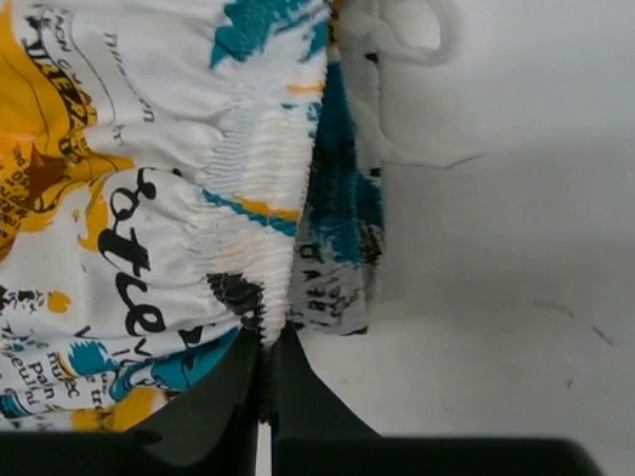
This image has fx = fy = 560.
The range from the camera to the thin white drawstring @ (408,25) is 202 mm.
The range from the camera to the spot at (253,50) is 191 mm.
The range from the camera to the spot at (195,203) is 190 mm.
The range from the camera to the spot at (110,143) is 215 mm.
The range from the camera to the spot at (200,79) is 203 mm.
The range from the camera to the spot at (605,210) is 207 mm.
